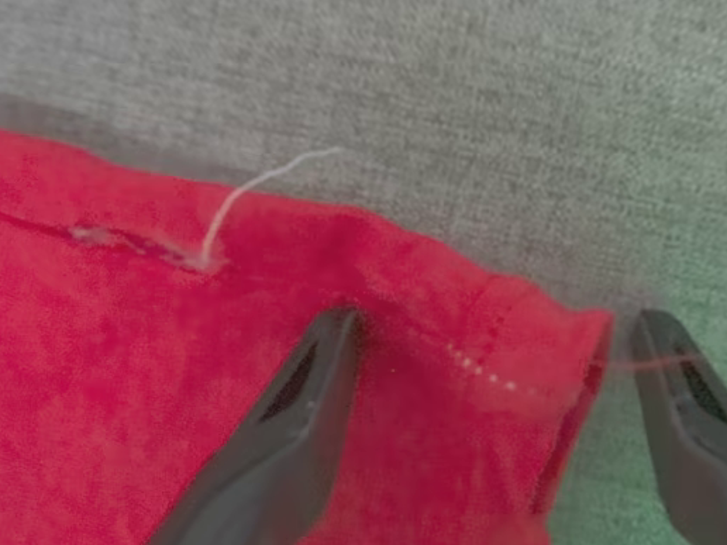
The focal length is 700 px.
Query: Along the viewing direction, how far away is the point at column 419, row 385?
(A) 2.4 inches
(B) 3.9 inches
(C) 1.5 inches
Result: (B)
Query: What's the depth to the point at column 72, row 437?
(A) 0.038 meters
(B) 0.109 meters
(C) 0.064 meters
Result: (B)
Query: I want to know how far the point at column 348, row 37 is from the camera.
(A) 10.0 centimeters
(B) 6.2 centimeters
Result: (A)
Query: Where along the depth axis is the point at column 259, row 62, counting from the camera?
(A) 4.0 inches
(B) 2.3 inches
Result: (A)
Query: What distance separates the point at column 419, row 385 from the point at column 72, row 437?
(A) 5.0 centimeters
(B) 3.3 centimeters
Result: (A)
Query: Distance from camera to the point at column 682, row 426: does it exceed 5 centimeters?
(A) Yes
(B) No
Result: (A)
